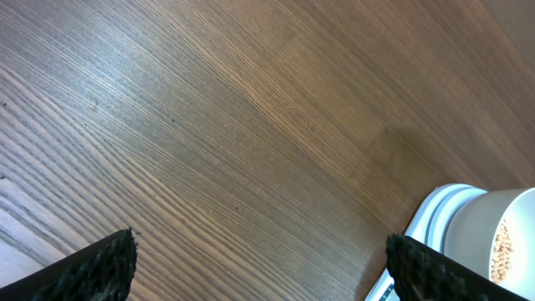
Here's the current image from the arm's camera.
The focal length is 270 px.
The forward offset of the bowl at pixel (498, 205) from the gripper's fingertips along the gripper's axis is 6.1in.
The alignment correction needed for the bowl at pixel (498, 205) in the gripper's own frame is 9.4in to the right and 3.9in down.
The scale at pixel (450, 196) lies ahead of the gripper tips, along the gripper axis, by 8.3in.
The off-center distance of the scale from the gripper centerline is 9.1in to the right.
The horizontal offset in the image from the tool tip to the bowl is 9.4in to the right.
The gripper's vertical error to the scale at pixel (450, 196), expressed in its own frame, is 5.1in down.
